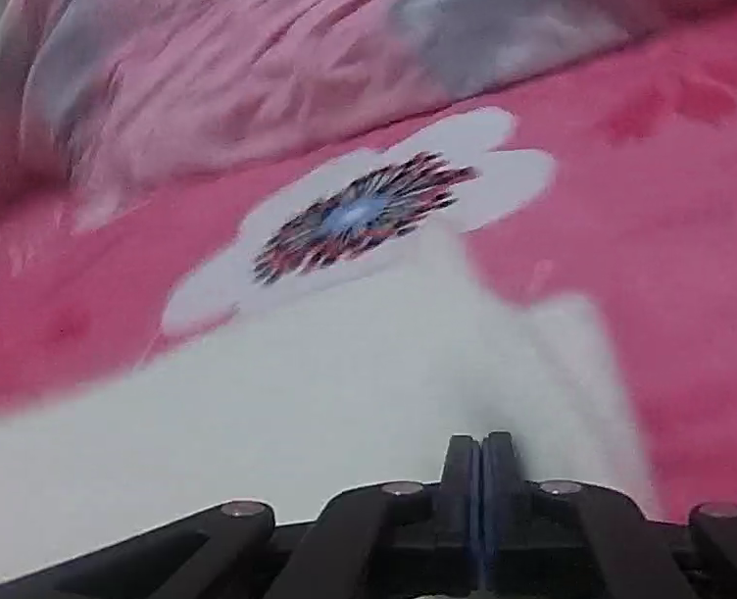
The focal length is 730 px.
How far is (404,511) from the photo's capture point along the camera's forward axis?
0.314 feet

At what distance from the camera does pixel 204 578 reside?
0.243 feet

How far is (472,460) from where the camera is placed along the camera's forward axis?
11.7cm

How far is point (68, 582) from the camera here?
7.4 centimetres

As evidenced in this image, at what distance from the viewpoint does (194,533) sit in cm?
8.4

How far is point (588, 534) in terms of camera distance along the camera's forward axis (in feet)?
0.271

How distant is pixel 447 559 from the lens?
0.089 meters

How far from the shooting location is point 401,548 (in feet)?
0.292

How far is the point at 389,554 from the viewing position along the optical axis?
88 mm
